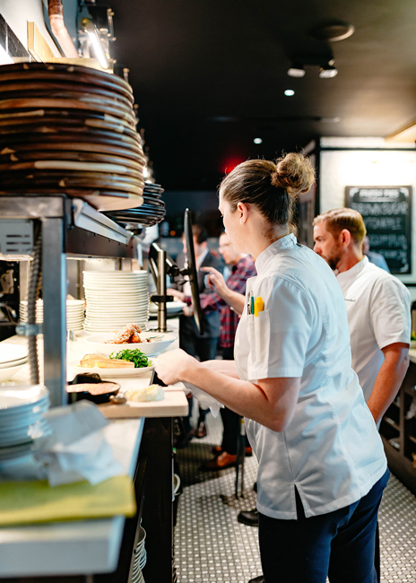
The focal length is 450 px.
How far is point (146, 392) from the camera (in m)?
1.10
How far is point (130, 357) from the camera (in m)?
1.51
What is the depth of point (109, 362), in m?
1.43
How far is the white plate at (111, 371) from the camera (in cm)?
139.8
